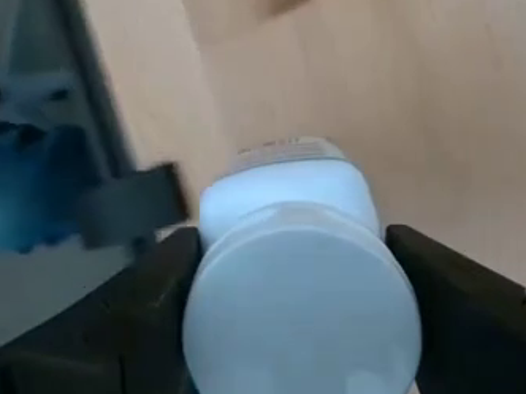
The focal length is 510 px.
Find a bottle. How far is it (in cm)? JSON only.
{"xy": [303, 320], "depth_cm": 7.9}
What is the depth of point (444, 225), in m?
0.167
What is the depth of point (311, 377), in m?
0.081
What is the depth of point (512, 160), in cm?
15.5
